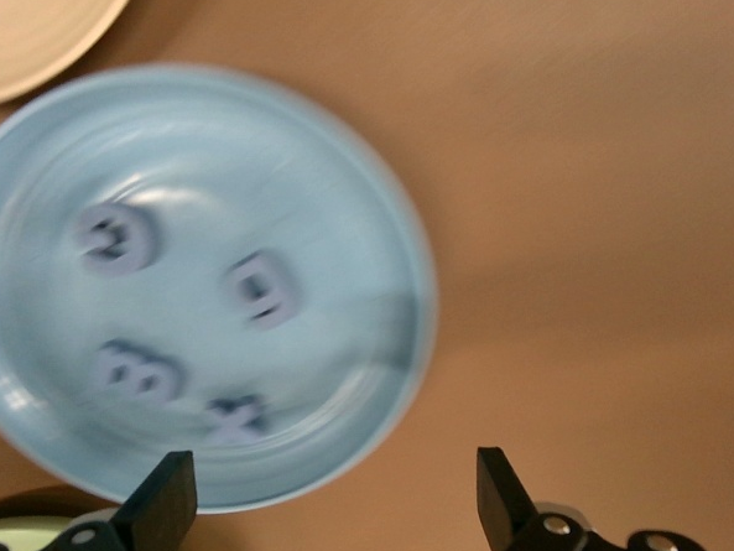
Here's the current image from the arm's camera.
Q: How far is pixel <449, 206> away from pixel <94, 425> in mm? A rough figure will do. Just the number.
A: 202
Q: Range to pixel <449, 206> in mm? A rough figure will do. Just the number.
A: 222
Q: camera to pixel <154, 188> distance pls
Report lengths in mm. A rough figure will do. Just the number.
A: 203
Q: How far back from the lens is pixel <125, 222> in mm? A rough figure will do. Just the number.
A: 199
Q: what depth is pixel <94, 425> at
Report lengths in mm. A rough figure will do. Just the number.
A: 232
Q: Quick check: how far is pixel <16, 98> from pixel <154, 188> in mm? A rough figure will do. Just the number.
A: 62
Q: If I'm looking through this camera, how far away is pixel <440, 109> in mm? A rough figure will do. Just the number.
A: 208
